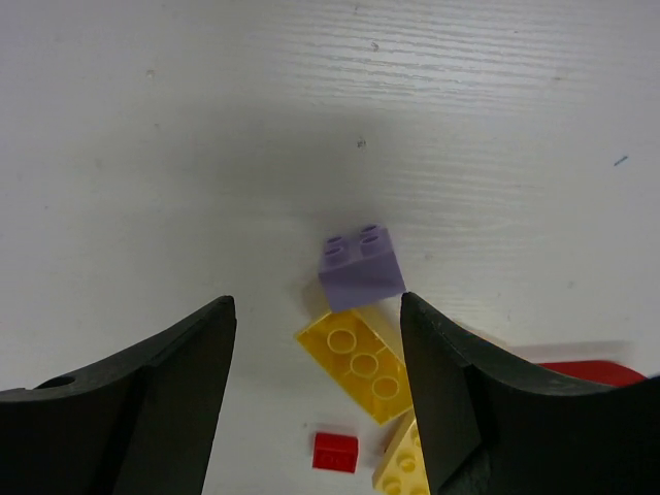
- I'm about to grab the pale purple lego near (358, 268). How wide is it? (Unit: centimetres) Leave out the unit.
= 3.2
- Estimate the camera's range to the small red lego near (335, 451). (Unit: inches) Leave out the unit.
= 8.7
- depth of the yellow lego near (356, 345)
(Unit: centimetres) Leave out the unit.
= 18.2
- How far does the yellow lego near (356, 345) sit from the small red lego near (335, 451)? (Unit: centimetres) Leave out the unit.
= 7.8
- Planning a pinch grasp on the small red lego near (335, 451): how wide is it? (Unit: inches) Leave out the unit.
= 1.0
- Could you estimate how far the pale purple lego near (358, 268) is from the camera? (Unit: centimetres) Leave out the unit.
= 16.2
